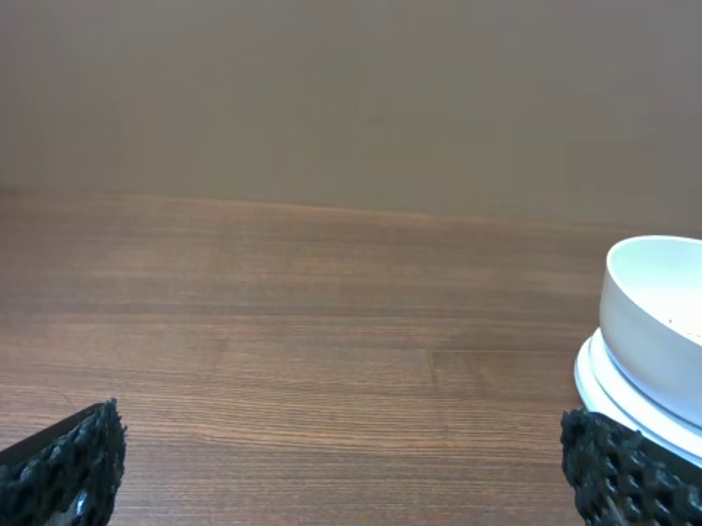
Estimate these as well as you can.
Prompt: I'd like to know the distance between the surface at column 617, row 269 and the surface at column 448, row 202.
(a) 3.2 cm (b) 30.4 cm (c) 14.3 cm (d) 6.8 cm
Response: b

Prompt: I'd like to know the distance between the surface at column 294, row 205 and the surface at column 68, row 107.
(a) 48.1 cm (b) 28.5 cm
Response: b

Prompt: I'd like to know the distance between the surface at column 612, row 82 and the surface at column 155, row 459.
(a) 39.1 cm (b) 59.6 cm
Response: b

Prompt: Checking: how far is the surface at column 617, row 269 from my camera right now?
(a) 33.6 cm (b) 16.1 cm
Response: a

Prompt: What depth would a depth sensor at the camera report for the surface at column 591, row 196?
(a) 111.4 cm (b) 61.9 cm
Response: b

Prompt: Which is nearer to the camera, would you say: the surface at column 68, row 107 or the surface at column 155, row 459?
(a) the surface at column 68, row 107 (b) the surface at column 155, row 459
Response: b

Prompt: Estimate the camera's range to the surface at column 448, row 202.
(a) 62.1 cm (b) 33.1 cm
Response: a

